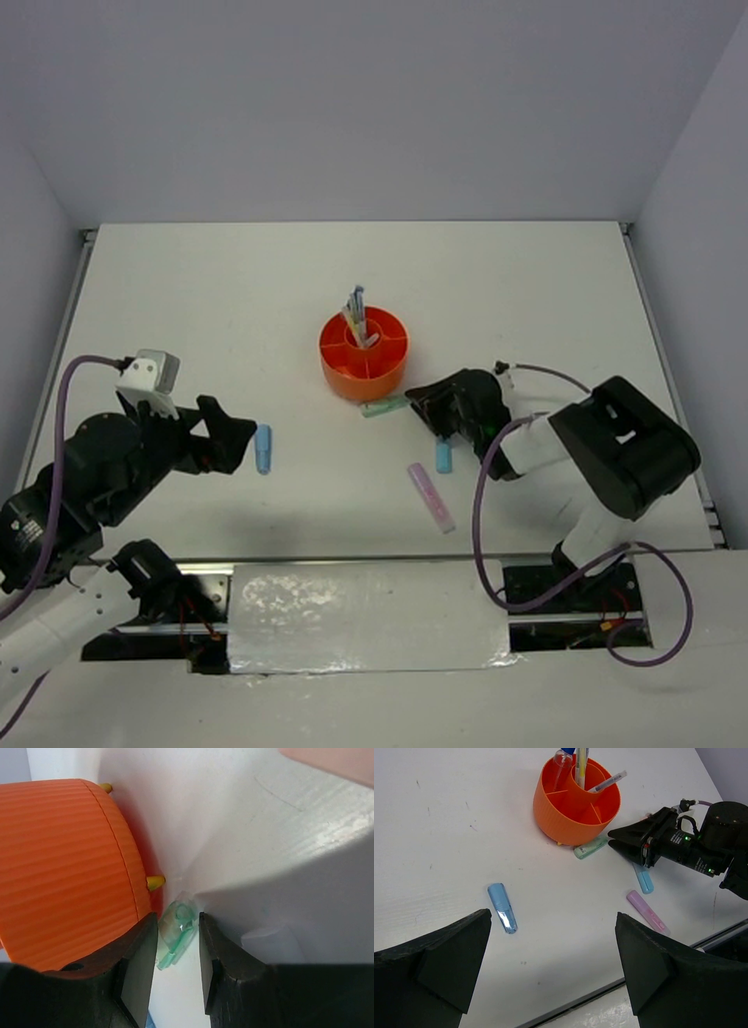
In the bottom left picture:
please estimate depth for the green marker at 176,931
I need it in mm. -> The camera is 164 mm from the green marker at 176,931.
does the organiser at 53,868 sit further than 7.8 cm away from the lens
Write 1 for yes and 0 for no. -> 1
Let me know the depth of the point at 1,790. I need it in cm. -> I'd estimate 14.9 cm.
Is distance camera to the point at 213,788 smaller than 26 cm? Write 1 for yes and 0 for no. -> 1
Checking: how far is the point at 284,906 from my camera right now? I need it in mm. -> Depth: 98 mm.
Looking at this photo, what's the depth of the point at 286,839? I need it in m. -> Estimated at 0.088 m.
